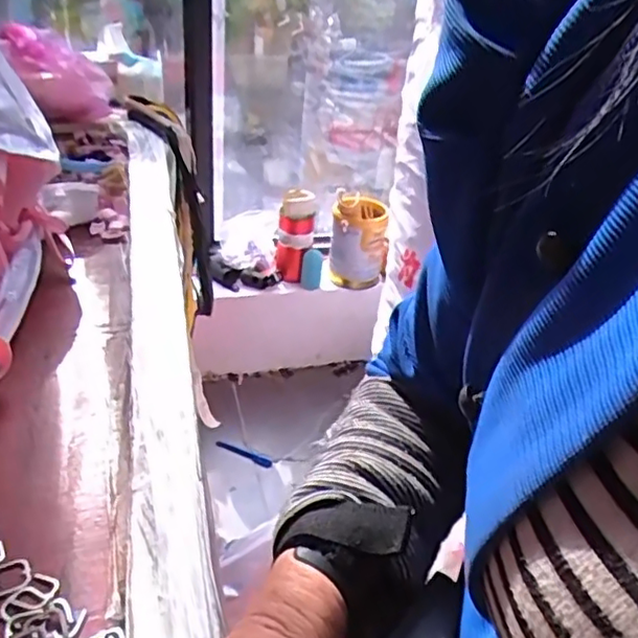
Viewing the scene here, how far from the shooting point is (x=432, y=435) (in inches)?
12.97

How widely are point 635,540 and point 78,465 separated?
0.325 meters

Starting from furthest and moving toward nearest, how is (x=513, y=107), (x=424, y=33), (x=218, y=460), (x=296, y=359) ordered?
(x=296, y=359) → (x=218, y=460) → (x=424, y=33) → (x=513, y=107)

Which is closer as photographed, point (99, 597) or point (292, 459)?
point (99, 597)

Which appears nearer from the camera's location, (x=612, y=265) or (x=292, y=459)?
(x=612, y=265)

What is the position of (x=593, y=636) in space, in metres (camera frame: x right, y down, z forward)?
(0.067, 0.077, 0.157)

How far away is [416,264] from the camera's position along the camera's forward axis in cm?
110.9

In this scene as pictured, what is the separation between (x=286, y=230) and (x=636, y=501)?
1.338 metres

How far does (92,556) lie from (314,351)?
1.262 m

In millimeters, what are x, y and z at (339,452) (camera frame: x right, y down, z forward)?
(10, 66, 322)

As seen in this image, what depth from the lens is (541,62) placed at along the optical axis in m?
0.199

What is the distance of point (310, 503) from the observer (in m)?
0.293

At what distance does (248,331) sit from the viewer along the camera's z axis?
4.915 ft

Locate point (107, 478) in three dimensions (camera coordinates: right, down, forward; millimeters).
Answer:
(-124, 94, 380)

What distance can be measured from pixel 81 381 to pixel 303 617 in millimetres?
275

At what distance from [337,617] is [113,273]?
0.416 m

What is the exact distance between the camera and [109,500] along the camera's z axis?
368 millimetres

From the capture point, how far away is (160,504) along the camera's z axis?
34.8 centimetres

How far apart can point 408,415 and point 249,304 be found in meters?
1.146

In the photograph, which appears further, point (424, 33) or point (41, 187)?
point (424, 33)

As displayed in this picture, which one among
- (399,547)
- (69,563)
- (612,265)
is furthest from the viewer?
(69,563)

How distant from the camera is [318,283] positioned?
1.512m

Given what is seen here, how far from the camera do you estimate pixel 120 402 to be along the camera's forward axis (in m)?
0.435
